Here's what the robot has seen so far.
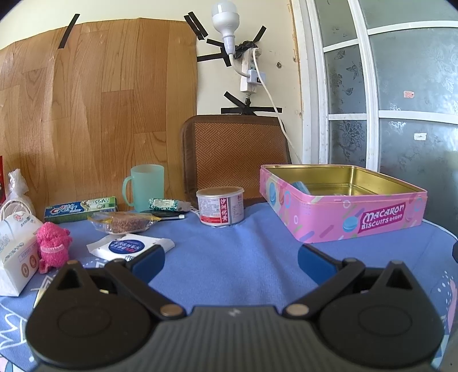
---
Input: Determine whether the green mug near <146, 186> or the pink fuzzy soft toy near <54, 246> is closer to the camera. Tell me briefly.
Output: Looks like the pink fuzzy soft toy.
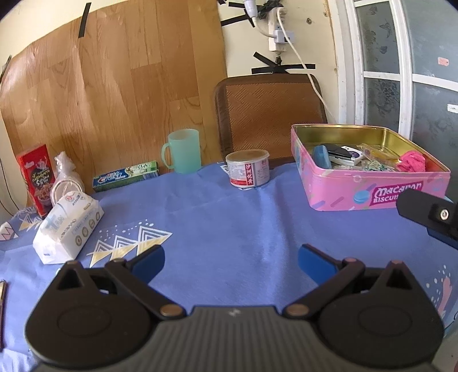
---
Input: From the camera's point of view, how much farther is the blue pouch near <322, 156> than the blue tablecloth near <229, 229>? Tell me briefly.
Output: 2.4 in farther.
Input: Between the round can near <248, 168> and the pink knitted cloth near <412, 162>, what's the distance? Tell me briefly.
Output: 14.5 in or so.
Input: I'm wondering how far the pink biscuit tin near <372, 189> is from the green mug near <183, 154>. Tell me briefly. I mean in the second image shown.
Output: Close to 16.8 in.
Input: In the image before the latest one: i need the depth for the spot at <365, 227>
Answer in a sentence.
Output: It's about 11.5 in away.
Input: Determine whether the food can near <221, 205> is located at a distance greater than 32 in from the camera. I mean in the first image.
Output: No.
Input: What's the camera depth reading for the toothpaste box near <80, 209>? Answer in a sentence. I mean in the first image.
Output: The camera is 16.2 in from the toothpaste box near <80, 209>.
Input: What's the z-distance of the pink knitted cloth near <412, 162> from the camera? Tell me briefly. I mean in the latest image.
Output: 13.4 in.
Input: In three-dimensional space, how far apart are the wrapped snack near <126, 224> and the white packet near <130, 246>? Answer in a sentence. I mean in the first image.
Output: They're about 2.7 in apart.
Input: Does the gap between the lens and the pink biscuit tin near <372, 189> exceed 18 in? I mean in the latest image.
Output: No.
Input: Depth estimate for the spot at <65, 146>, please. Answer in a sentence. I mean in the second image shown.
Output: I'd say 19.5 in.
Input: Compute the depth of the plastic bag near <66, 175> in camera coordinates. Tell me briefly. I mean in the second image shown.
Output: 16.2 in, roughly.
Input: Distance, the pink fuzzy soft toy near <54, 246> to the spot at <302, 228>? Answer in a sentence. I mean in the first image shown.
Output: It comes to 13.6 in.
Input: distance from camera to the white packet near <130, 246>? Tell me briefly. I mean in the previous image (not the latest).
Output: 10.3 in, roughly.
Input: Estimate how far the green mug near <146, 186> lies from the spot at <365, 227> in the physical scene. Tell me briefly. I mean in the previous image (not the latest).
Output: 17.4 in or so.
